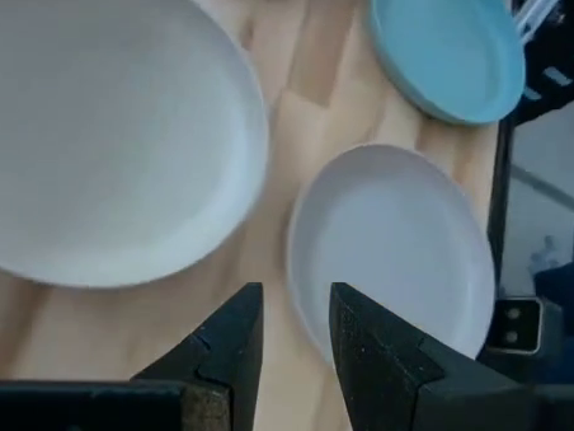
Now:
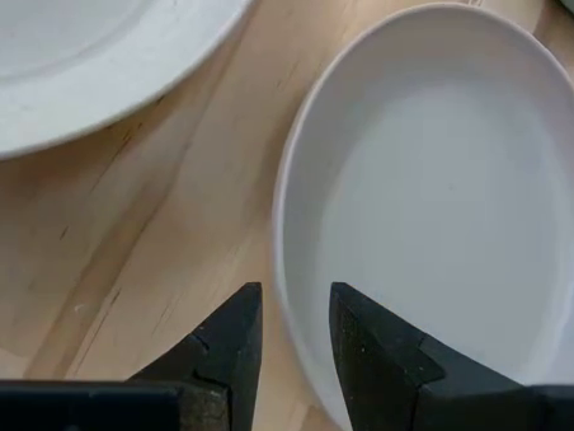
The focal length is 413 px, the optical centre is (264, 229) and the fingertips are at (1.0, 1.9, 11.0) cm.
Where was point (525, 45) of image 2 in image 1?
[414, 158]
